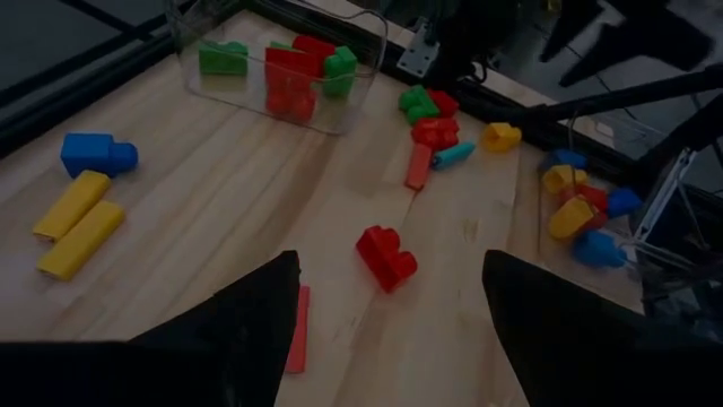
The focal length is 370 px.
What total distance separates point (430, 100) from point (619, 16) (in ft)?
0.872

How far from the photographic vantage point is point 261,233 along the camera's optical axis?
0.383m

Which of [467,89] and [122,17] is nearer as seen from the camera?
[467,89]

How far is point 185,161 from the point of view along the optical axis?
409 mm

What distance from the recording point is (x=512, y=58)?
9.068ft

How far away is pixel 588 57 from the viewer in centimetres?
35.8

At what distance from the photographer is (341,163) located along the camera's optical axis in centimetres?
47.4

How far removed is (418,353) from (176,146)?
348 mm

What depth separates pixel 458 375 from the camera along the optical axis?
1.158ft

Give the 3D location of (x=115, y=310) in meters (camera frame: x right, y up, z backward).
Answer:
(-0.208, -0.087, -0.303)

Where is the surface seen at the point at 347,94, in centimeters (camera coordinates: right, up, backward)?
(-2.0, 13.8, -45.1)

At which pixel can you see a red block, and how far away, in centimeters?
(385,254), 37.1 centimeters

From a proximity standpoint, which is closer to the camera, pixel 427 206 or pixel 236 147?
pixel 236 147

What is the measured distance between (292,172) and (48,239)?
238 millimetres

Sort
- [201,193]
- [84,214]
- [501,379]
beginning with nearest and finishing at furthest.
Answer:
[84,214] → [501,379] → [201,193]

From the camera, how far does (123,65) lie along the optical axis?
17.78 inches

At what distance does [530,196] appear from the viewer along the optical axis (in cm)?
54.2

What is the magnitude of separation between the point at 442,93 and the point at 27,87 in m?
1.681
